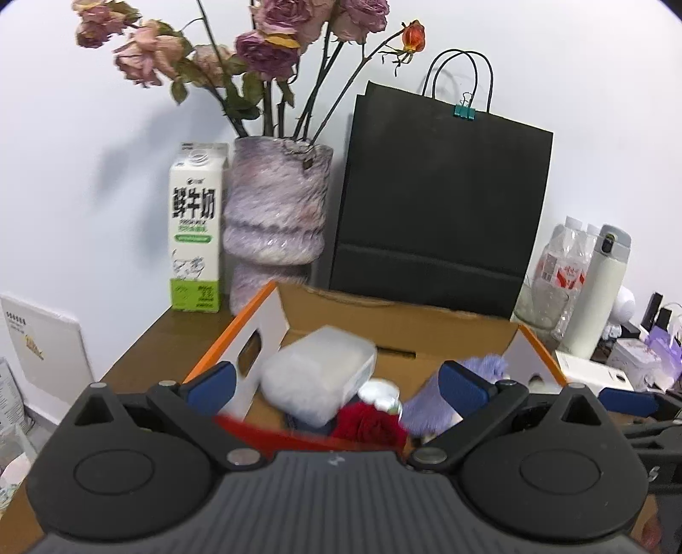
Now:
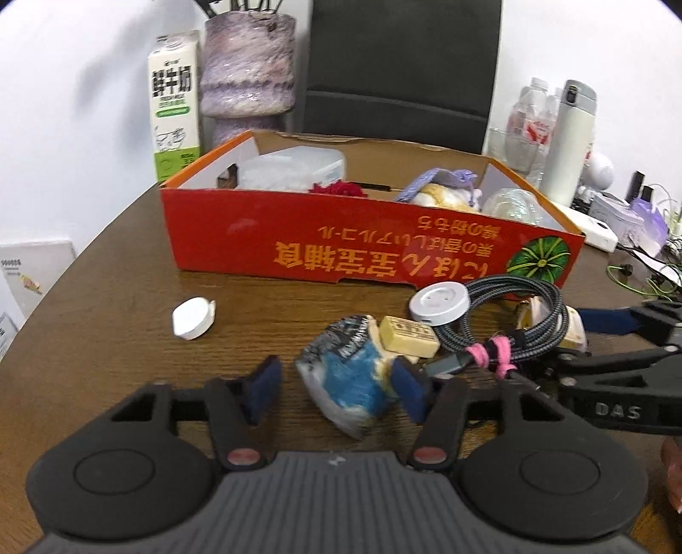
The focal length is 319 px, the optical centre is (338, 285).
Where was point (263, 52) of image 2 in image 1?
[295, 192]
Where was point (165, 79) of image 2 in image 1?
[187, 199]
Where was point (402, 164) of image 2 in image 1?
[430, 331]
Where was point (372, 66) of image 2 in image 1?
[411, 219]
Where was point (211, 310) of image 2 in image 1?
hidden
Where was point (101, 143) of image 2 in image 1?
[117, 238]
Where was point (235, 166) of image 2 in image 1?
[257, 334]
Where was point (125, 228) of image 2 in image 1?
[135, 374]
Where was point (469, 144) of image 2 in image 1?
[500, 306]
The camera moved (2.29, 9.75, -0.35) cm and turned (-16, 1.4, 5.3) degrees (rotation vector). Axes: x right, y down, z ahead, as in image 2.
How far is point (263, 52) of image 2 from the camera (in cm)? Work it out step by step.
Same point in image 1: (295, 192)
Lens distortion: too large to triangulate
Estimated depth ≈ 30.8 cm
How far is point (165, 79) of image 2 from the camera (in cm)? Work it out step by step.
Same point in image 1: (187, 199)
Lens distortion: too large to triangulate
Estimated depth ≈ 32.3 cm
